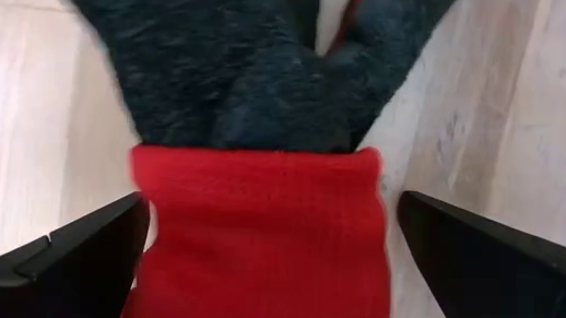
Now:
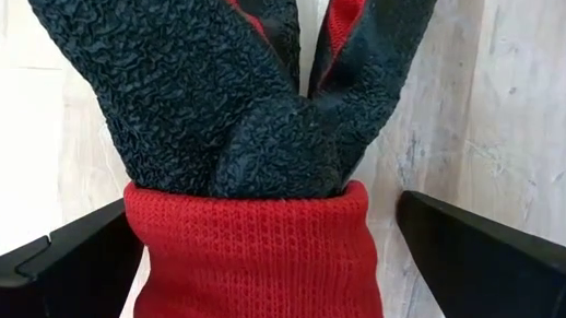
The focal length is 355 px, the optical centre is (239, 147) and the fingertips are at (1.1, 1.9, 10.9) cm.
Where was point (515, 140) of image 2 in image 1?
[557, 123]
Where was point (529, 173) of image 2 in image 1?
out of view
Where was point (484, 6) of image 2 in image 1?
out of view
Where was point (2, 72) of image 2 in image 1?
[12, 12]
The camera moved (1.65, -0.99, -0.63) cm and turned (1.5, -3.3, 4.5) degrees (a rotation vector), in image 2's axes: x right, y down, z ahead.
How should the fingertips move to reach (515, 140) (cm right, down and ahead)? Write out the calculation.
Match in image 1: (557, 123)
Lens distortion: small
Corrected for the turn = (557, 123) rotated by (-1.5, 3.3, -4.5) degrees = (592, 104)
Parallax in x = 592 − 515 = 77 px
Pixels from centre = 592 − 239 = 353 px
Depth = (focal length × move right − pixels from centre × move ahead) / parallax = (355 × 1.65 − 353 × (-0.63)) / 77 = (585.75 − (-222.39)) / 77 = 808.14 / 77 = 10.5 cm
Right of the camera = (x − centre x) × depth / focal length = (515 − 239) × 10.5 / 355 = 8.2 cm
Down from the camera = (y − centre y) × depth / focal length = (140 − 147) × 10.5 / 355 = -0.2 cm
Offset = (right, down, depth) − fingertips = (8.2, -0.2, 10.5) − (1.1, 1.9, 10.9) = (7.1, -2.1, -0.4) cm
Is that point where the fingertips would close? no
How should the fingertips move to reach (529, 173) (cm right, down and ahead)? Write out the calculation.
Match in image 1: out of view, so can't triangulate
Depth by eye ≈ 10.1 cm
Right of the camera ≈ 8.4 cm
Down from the camera ≈ 0.7 cm
Offset = (right, down, depth) − fingertips = (8.4, 0.7, 10.1) − (1.1, 1.9, 10.9) = (7.3, -1.2, -0.8) cm
Is that point where the fingertips would close? no
